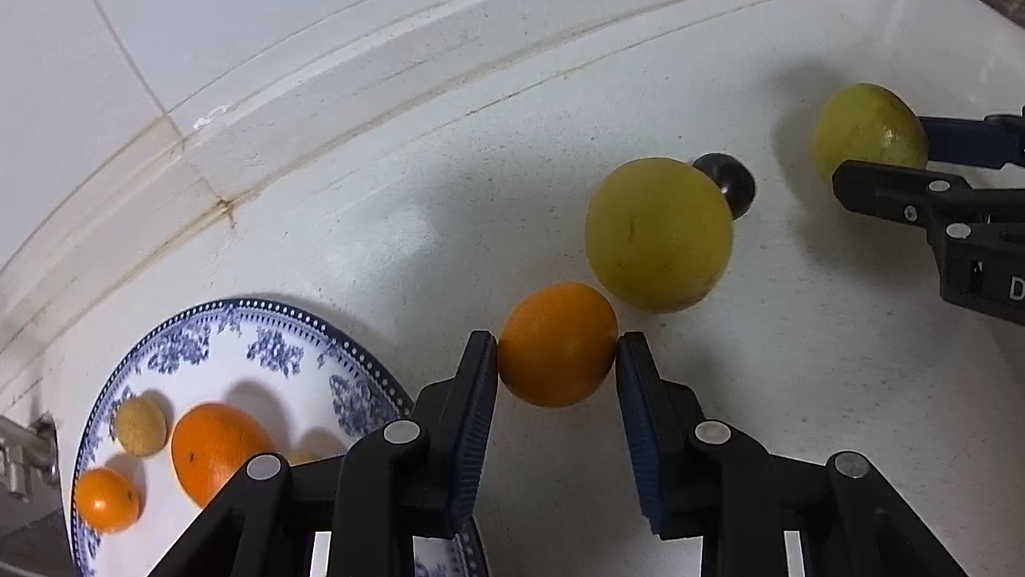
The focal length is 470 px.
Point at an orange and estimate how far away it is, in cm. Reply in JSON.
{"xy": [557, 355], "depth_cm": 11.0}
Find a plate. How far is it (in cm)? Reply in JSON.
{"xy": [286, 345], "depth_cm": 15.2}
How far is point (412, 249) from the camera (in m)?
0.187
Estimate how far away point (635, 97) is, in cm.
23.0
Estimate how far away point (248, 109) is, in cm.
19.2
